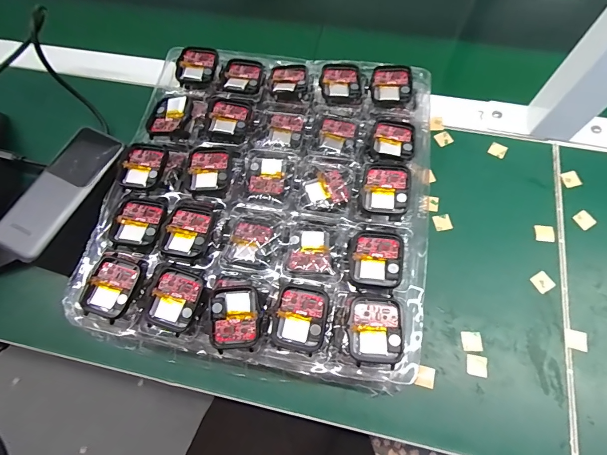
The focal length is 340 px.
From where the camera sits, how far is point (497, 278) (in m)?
0.302

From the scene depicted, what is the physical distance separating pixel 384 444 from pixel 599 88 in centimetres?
87.6

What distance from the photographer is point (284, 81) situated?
1.063 feet

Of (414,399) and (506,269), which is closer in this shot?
(414,399)

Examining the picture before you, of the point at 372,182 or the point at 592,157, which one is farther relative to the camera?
the point at 592,157

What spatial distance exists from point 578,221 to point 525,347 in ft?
0.436

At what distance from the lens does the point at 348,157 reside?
0.295 metres

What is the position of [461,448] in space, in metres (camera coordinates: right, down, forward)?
(0.120, 0.168, 0.256)

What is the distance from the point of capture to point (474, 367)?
0.896 ft

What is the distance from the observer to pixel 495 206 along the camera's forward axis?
32.6 cm

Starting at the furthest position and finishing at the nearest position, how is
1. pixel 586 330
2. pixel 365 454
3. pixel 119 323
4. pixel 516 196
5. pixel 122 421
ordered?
pixel 122 421 → pixel 365 454 → pixel 516 196 → pixel 586 330 → pixel 119 323

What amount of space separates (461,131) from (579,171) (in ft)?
0.387

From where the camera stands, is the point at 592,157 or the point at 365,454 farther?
the point at 365,454

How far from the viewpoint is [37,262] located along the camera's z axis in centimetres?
28.1

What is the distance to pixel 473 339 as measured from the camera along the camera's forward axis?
0.923 feet

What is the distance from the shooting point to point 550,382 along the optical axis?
0.267 m

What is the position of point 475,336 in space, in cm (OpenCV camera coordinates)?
(14.4, 9.1, 28.2)

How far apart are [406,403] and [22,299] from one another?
1.166ft

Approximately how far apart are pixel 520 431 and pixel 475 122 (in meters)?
0.286

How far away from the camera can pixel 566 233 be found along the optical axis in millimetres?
312

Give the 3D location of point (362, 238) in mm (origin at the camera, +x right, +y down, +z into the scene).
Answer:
(45, 9, 258)

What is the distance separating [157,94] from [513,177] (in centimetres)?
35.8

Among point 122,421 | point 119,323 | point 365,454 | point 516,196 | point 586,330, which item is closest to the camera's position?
point 119,323
